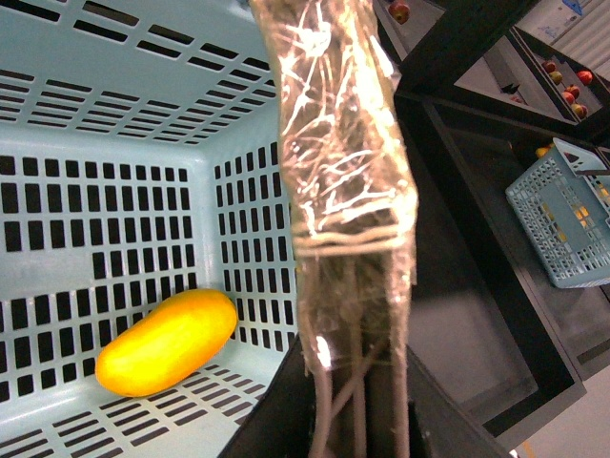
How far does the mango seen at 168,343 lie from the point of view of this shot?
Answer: 27.9 centimeters.
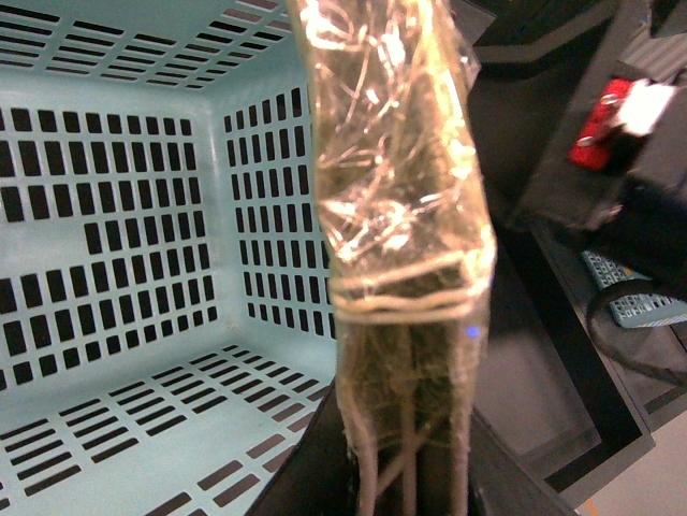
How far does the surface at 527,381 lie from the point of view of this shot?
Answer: 80.9 centimeters.
